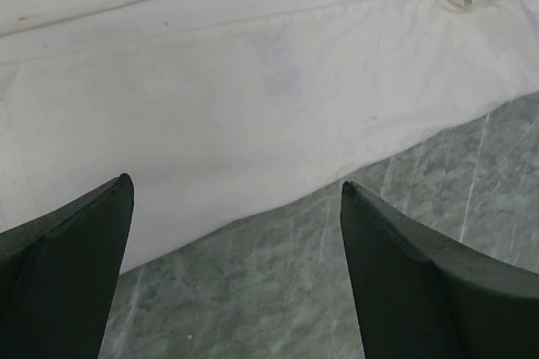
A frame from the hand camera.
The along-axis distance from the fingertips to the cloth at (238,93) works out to 13.5 cm.
